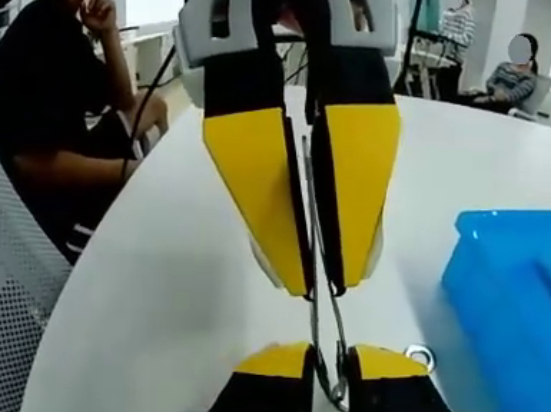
Depth check: which is nearer the camera, the spot at (475, 79) or the counter at (162, 288)?
=> counter at (162, 288)
depth check: the spot at (125, 386) beyond the spot at (289, 178)?
=> yes
The spot at (475, 79) is how far from the counter at (162, 288) (millimetres)? Number only.
=> 4731
Where along the depth axis is the spot at (209, 298), counting from the camera (millimetres)? Number only.
=> 173
What's the z-distance of the spot at (140, 66) from the camera (millimetres)? Number only.
=> 3327
